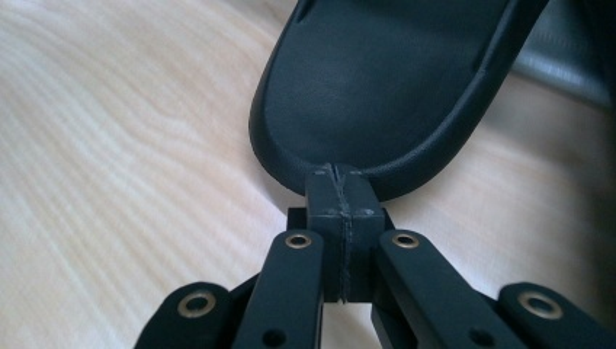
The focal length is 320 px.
estimated depth of the surface at [236, 106] = 16.3 centimetres
the surface at [100, 149] camera distance = 15.8 centimetres
depth of the surface at [333, 64] = 14.1 centimetres
range the surface at [269, 16] to the surface at [243, 298] = 18.1 centimetres
measured distance the surface at [100, 149] to the surface at [45, 92] = 6.6 centimetres
distance camera to the surface at [45, 92] = 18.4 centimetres
distance camera to the surface at [243, 298] = 6.5 centimetres
